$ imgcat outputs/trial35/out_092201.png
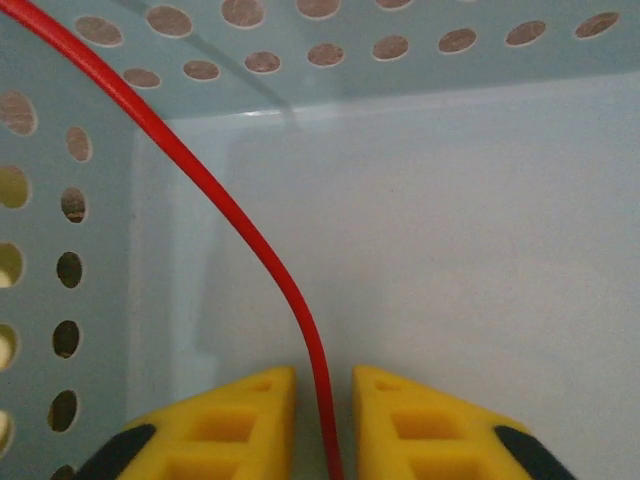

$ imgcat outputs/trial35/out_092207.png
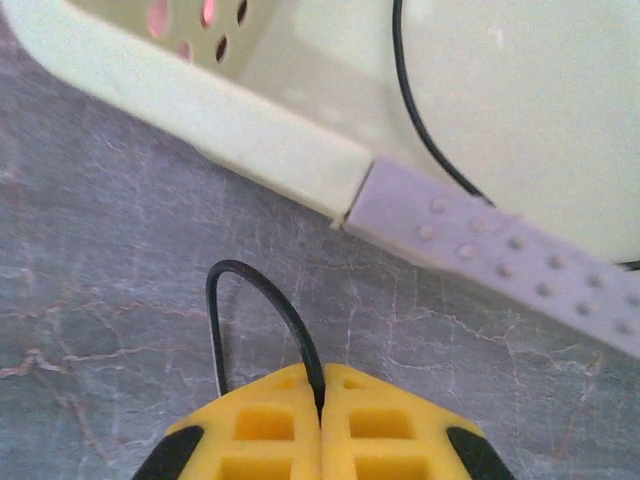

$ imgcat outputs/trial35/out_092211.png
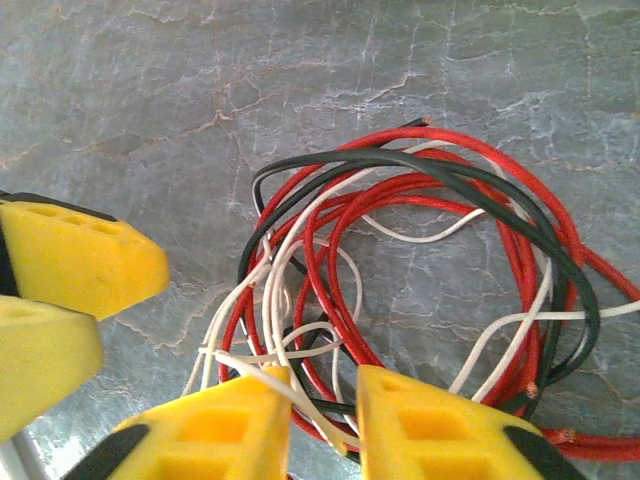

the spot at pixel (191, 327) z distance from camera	19 centimetres.
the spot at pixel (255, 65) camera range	20 centimetres.
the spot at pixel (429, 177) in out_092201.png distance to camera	10 centimetres.
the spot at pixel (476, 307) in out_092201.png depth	10 centimetres.
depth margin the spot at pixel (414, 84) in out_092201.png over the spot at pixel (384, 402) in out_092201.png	3 centimetres.
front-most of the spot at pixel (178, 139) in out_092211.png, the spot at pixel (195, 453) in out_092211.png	The spot at pixel (195, 453) in out_092211.png.
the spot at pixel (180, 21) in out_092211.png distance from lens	24 centimetres.
